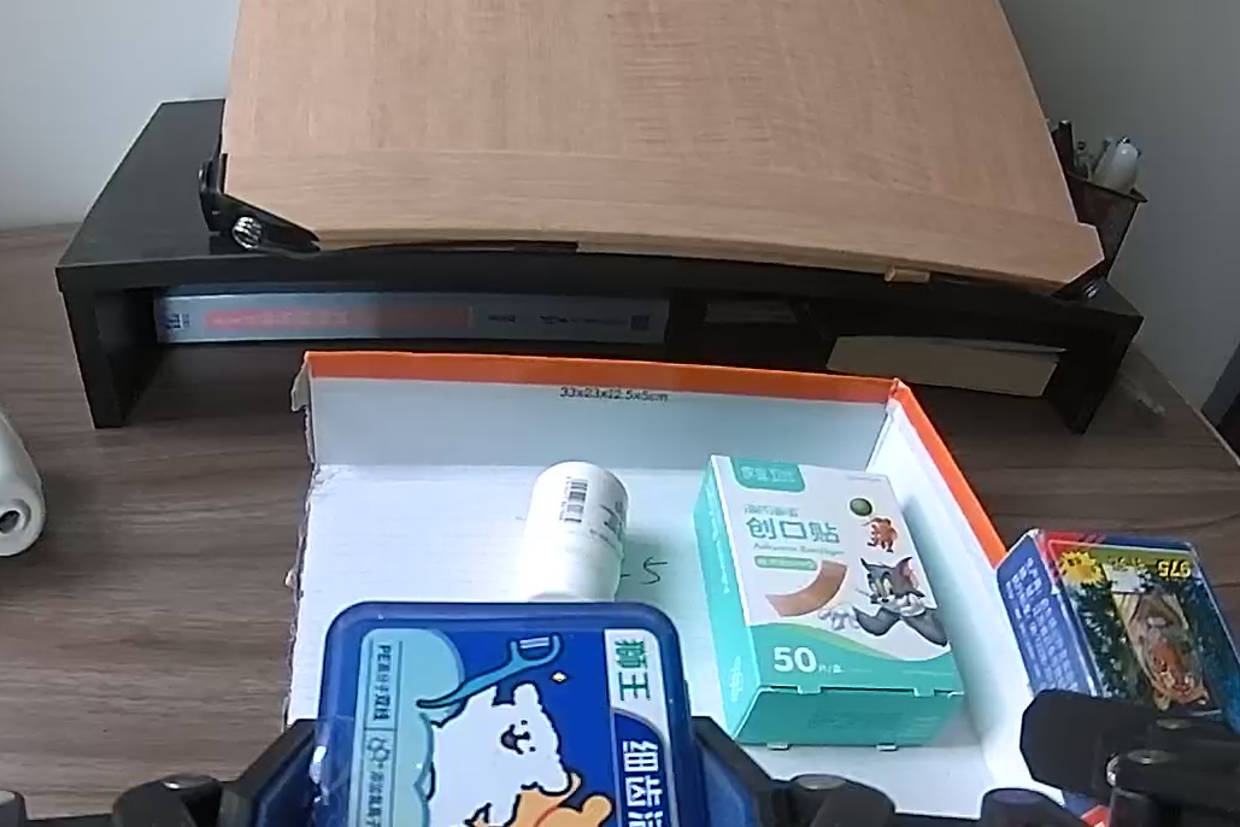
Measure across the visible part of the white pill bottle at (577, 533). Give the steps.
Physical span: about 3.2 cm
Opposite edges: (524, 528), (626, 538)
Span in the image = sqrt((626 - 524)^2 + (538 - 528)^2) = 102 px
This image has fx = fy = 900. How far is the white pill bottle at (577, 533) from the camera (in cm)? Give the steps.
Distance from the camera = focal length * physical span / span in the image = 900 * 3.2 / 102 = 28.2 cm
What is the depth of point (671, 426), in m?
0.327
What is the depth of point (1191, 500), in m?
0.376
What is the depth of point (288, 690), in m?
0.261
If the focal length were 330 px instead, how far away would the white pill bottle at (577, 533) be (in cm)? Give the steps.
Distance from the camera = focal length * physical span / span in the image = 330 * 3.2 / 102 = 10.4 cm
